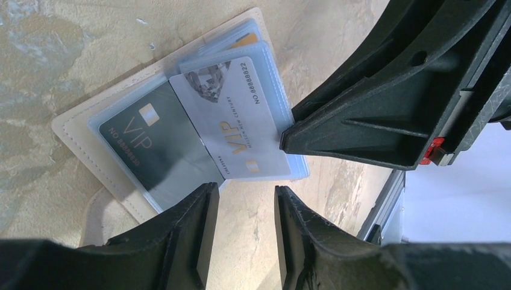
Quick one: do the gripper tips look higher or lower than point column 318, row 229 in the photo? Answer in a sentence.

In the photo, the gripper tips appear higher than point column 318, row 229.

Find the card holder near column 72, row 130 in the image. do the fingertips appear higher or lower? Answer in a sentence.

In the image, the fingertips appear lower than the card holder near column 72, row 130.

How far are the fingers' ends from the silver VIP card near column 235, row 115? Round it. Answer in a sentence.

The Euclidean distance from the gripper fingertips to the silver VIP card near column 235, row 115 is 4 cm.

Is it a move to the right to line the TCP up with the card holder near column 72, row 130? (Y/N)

N

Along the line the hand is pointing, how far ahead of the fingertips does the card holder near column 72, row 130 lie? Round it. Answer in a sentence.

Ignoring sideways offset, the card holder near column 72, row 130 is ahead of the fingertips along the approach axis by 1 cm.

